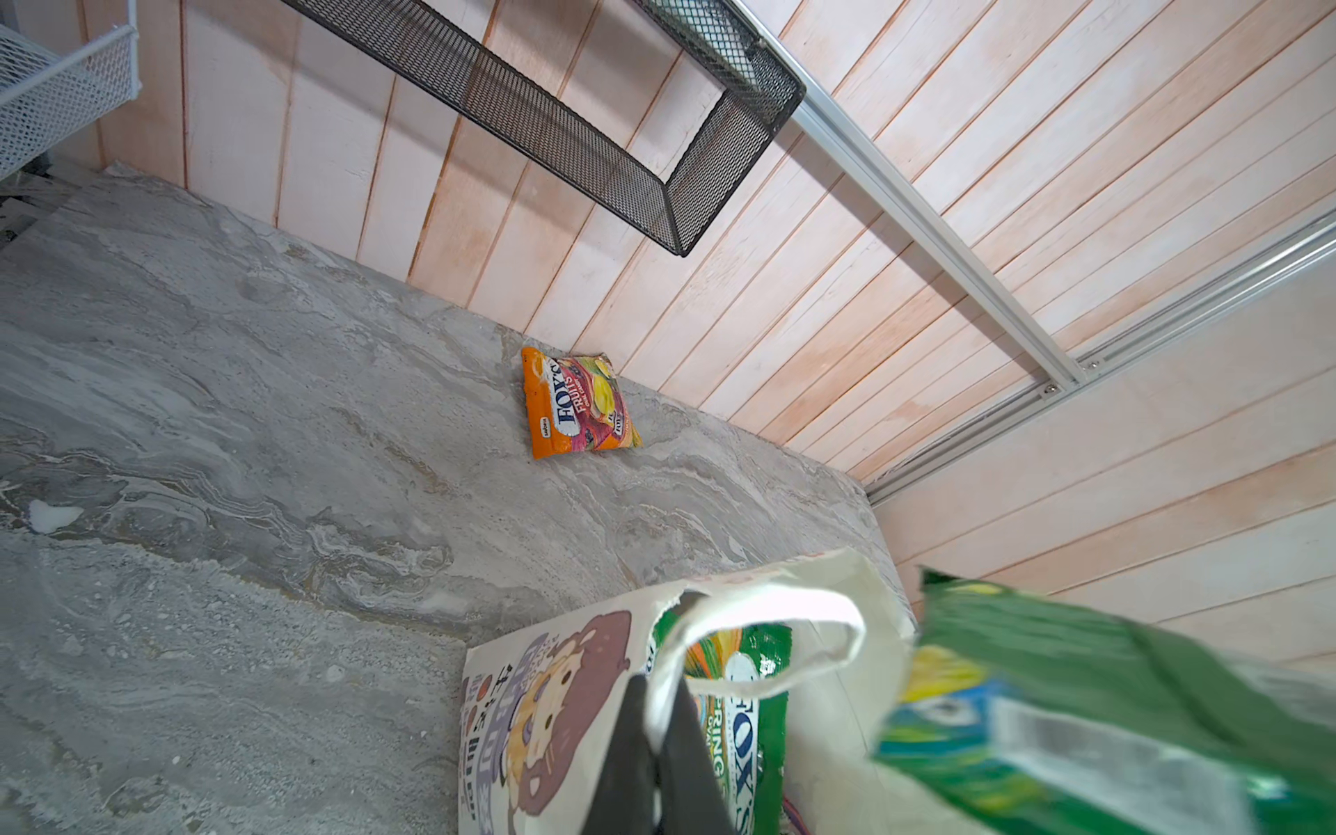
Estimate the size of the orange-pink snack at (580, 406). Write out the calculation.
Physical span ≈ 11.2 cm
Edge pixels: (575, 356), (586, 449)
Span in the image = √((586 - 575)² + (449 - 356)²) = 94 px
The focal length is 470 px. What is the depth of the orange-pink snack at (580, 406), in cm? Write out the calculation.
Depth = focal length × physical span / span in the image = 470 × 11.2 / 94 = 56.0 cm
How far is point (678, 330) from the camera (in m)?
0.627
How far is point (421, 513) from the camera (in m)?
0.402
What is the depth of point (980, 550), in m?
0.817
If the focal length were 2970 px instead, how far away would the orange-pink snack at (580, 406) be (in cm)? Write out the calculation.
Depth = focal length × physical span / span in the image = 2970 × 11.2 / 94 = 353.9 cm
